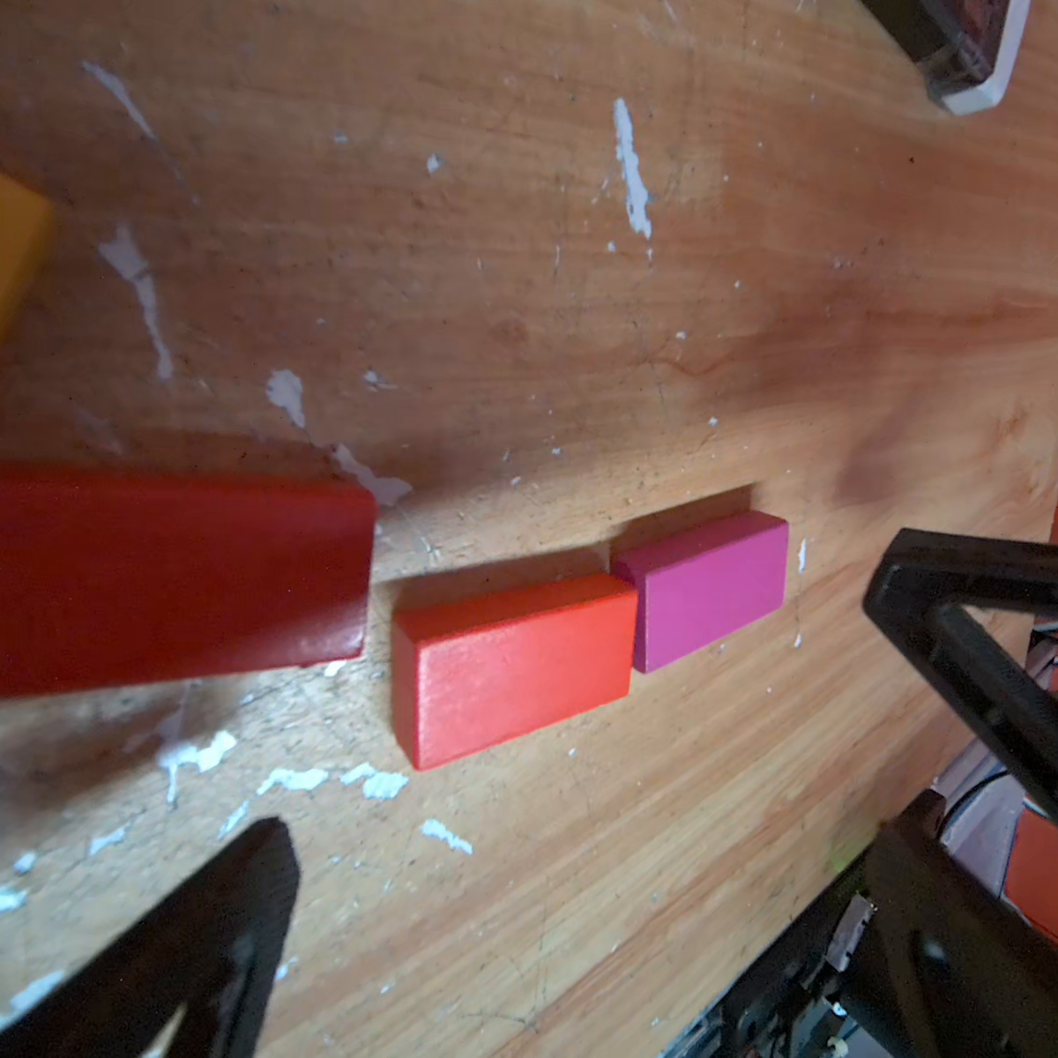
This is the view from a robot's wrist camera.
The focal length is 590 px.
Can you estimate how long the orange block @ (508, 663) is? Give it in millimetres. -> 59 mm
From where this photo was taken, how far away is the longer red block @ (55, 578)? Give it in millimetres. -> 80 mm
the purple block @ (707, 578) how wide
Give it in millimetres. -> 31 mm
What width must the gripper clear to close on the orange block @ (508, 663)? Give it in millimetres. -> 31 mm
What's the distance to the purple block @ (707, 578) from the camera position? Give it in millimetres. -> 164 mm
